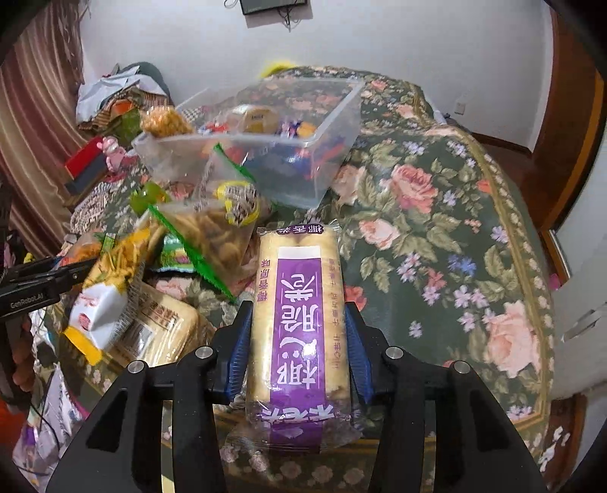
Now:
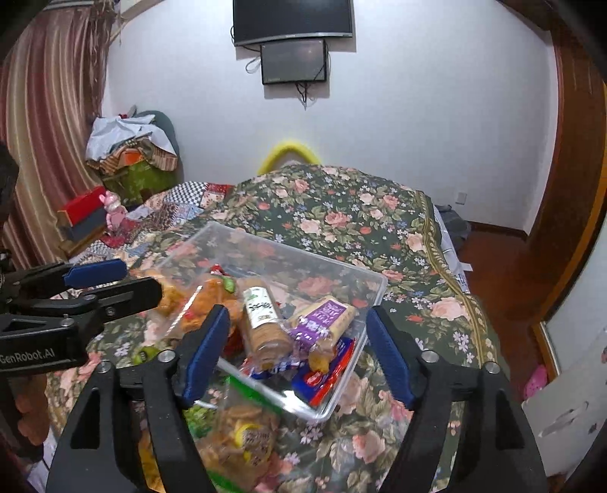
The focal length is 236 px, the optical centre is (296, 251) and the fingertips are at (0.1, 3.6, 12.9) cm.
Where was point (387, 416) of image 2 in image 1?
[395, 205]
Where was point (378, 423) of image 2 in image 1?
[386, 212]
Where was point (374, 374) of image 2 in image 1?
[371, 164]
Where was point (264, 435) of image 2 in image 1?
[250, 191]
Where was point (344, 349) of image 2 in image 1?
[334, 141]
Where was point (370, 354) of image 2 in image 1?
[363, 151]
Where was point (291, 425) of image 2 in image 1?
[288, 218]
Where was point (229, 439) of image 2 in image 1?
[209, 192]
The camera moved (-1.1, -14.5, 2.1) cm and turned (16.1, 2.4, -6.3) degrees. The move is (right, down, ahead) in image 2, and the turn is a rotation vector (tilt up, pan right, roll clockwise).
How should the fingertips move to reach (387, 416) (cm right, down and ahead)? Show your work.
Same point in image 1: (395, 205)
Lens distortion: too large to triangulate
Estimated depth ≈ 18.4 cm
Right of the camera ≈ 9.4 cm
Down from the camera ≈ 17.0 cm
Offset = (right, down, depth) - fingertips = (9.4, 17.0, 18.4) - (0.1, 3.6, 12.9) = (9.3, 13.4, 5.5) cm
Between the fingers? no
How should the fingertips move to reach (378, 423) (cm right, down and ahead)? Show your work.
Same point in image 1: (386, 212)
Lens distortion: too large to triangulate
Estimated depth ≈ 18.1 cm
Right of the camera ≈ 8.3 cm
Down from the camera ≈ 17.5 cm
Offset = (right, down, depth) - fingertips = (8.3, 17.5, 18.1) - (0.1, 3.6, 12.9) = (8.2, 13.9, 5.2) cm
Between the fingers? no
